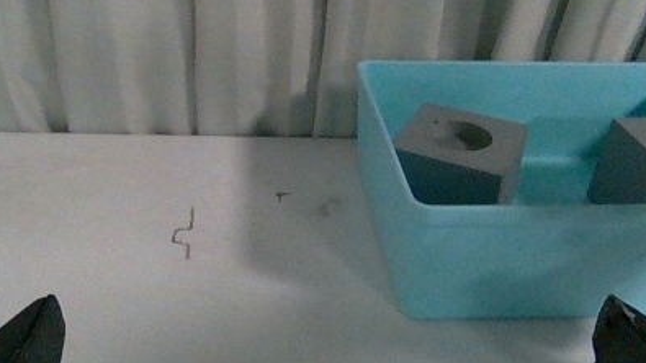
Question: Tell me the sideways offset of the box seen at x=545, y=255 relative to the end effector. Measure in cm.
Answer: right: 18.0

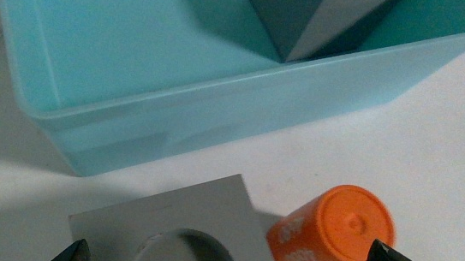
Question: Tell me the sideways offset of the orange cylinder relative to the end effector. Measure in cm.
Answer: right: 6.1

